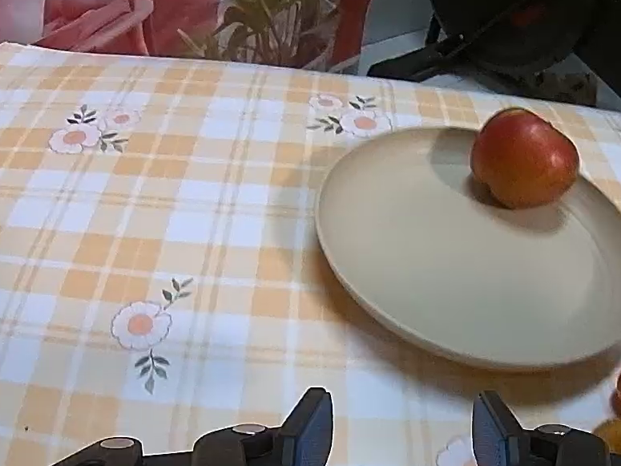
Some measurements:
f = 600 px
- the depth at the round beige plate? No need to be exact. Use a full sentence.
- The distance between the lens and the round beige plate is 338 mm.
- please estimate depth for the apple
No need to be exact. Use a full sentence.
- The camera's distance to the apple comes out to 354 mm.
- open gripper how much for the apple? No need to be exact. Use a full sentence.
- The breadth of the apple is about 65 mm.
- Kindly provide the distance between the round beige plate near [475, 281] and the apple near [520, 158]. No need to be exact. Use a full sentence.
- The direct distance between the round beige plate near [475, 281] and the apple near [520, 158] works out to 81 mm.
